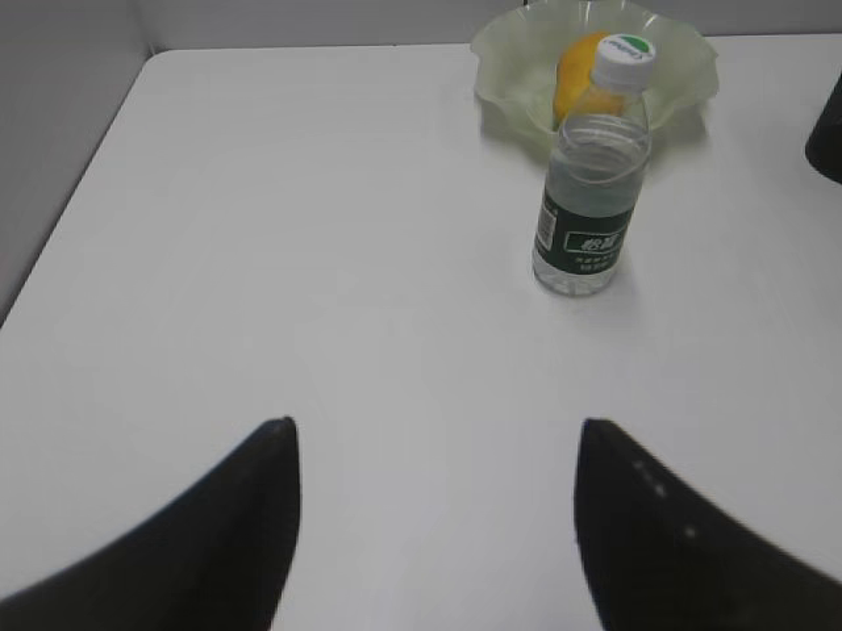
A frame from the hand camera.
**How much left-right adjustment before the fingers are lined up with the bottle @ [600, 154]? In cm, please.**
To be in line with the bottle @ [600, 154], the fingertips should slide 9.6 centimetres right.

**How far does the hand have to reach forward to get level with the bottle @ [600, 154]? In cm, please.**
In the gripper's forward direction, the gap from the tips to the bottle @ [600, 154] measures 26.9 centimetres.

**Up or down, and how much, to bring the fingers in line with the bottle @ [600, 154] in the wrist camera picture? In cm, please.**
Measured in the wrist cam image, the bottle @ [600, 154]'s vertical distance from the end effector's aim line is 1.7 centimetres up.

